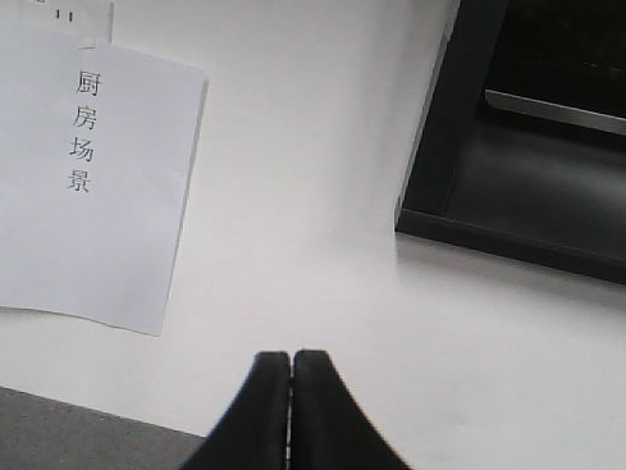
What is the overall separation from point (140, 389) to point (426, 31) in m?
0.48

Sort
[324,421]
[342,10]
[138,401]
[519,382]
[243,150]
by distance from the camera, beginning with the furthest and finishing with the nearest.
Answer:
[138,401] > [519,382] > [243,150] > [342,10] > [324,421]

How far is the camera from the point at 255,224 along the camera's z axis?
2.059ft

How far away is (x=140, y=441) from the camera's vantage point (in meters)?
0.68

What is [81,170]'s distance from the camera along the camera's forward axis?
0.62 m

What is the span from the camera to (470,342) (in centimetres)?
64.0

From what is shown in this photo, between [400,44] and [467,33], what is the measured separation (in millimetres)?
79

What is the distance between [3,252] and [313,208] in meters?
0.32

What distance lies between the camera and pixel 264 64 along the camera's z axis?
1.905ft

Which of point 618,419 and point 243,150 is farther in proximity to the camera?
point 618,419

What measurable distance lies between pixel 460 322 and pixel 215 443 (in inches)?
22.73

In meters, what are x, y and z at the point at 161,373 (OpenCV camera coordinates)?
(-0.165, 0.152, 0.693)

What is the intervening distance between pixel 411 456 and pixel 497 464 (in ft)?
0.29

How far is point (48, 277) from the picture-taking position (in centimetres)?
65.9

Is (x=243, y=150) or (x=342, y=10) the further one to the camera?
(x=243, y=150)

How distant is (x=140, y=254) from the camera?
2.116 feet

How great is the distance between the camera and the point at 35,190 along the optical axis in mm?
624

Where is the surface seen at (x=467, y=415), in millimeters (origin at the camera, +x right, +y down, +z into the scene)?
(160, 187, 666)

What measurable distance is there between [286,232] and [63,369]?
1.002 ft

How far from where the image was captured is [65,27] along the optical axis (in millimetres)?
580

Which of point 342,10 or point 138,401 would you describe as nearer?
point 342,10

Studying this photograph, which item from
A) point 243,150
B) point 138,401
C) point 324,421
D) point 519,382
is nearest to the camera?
point 324,421

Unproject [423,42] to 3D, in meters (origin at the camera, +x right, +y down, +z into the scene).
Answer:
(0.096, -0.168, 0.563)
